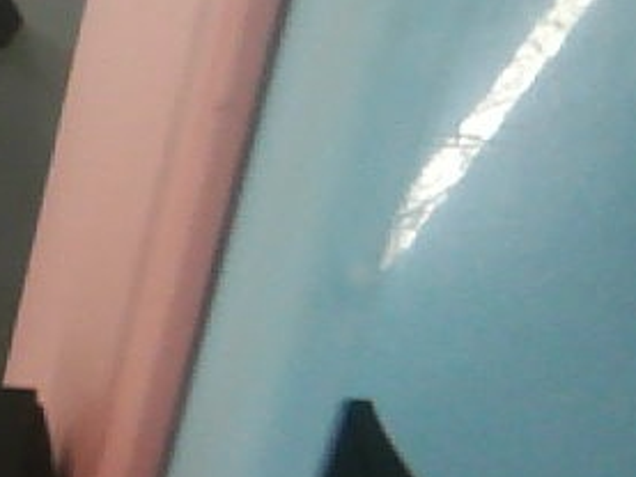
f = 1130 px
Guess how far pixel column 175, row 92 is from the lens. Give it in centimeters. Depth: 10.3 centimeters.
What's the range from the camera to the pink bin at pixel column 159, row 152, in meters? It's about 0.104 meters away.
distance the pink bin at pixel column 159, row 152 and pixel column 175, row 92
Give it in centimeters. That's roughly 0.6 centimeters.
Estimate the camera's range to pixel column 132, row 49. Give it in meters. Pixel column 132, row 49 sits about 0.113 meters away.
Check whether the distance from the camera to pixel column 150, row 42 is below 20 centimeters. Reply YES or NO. YES.
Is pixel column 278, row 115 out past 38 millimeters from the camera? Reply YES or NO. YES.
